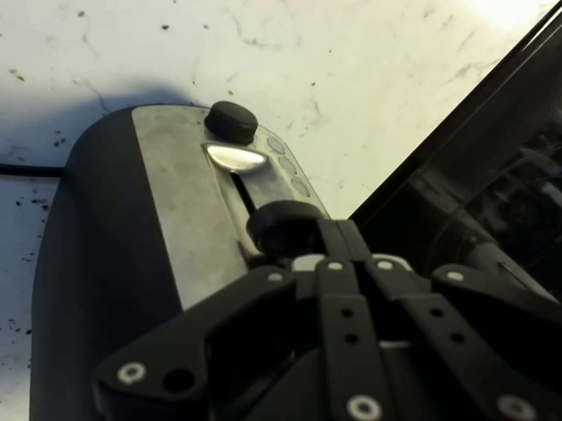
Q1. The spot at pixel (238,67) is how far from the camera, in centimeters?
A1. 25.9 centimeters from the camera.

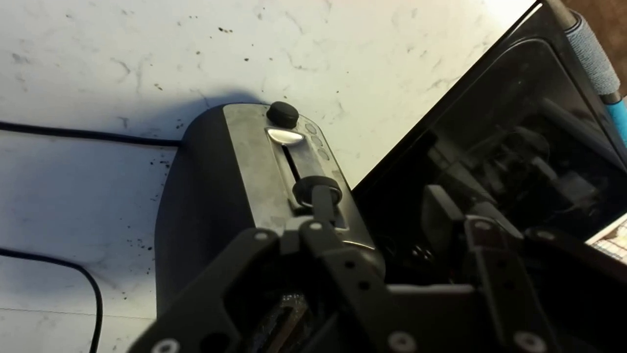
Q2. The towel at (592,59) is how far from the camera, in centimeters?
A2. 46.5 centimeters from the camera.

